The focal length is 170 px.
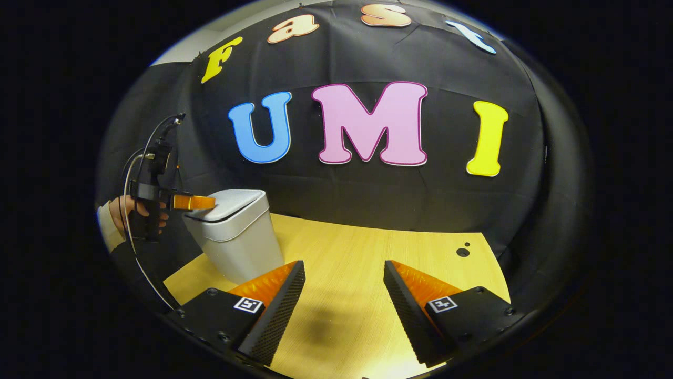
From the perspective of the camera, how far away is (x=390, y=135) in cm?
44.6

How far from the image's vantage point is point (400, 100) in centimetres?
37.5

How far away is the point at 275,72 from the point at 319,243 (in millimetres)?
756

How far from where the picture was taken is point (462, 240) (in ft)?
1.744

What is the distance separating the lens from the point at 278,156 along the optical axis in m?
0.597

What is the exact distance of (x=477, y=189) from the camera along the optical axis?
17.28 inches

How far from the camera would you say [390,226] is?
0.649m

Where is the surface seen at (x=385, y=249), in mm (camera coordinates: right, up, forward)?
(168, -229, 567)

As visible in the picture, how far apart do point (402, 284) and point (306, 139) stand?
1.782 ft

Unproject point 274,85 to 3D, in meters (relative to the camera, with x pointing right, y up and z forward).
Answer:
(-0.230, 0.436, 0.440)

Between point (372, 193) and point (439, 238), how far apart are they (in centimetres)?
36.0

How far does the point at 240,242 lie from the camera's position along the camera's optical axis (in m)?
0.309

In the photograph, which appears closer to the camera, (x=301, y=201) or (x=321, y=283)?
(x=321, y=283)

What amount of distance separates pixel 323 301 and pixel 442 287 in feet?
1.303

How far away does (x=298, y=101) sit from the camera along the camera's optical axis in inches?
18.16

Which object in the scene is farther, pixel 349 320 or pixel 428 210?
pixel 428 210

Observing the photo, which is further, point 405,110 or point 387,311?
point 405,110

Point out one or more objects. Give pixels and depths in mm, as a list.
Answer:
- wooden bench (368,252): 556 mm
